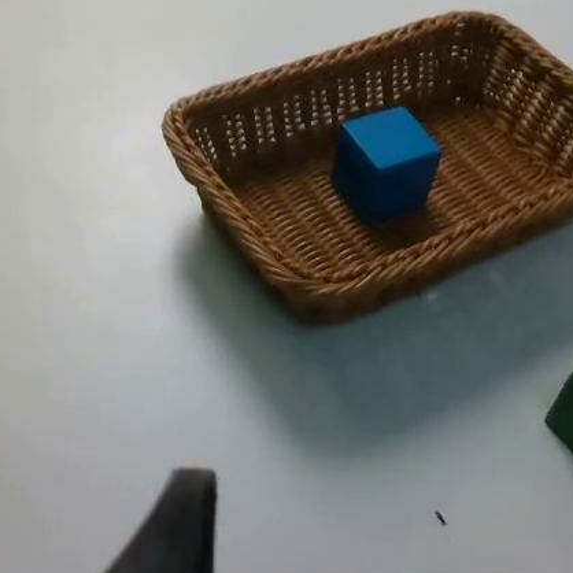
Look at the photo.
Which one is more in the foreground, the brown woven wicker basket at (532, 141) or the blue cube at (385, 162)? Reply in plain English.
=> Between the brown woven wicker basket at (532, 141) and the blue cube at (385, 162), the one more in the foreground is the blue cube.
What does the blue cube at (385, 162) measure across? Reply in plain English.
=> The true width of the blue cube at (385, 162) is 7.8 centimetres.
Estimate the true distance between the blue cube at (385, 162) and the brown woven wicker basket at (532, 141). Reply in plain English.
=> distance from the blue cube at (385, 162) to the brown woven wicker basket at (532, 141) is roughly 16.5 centimetres
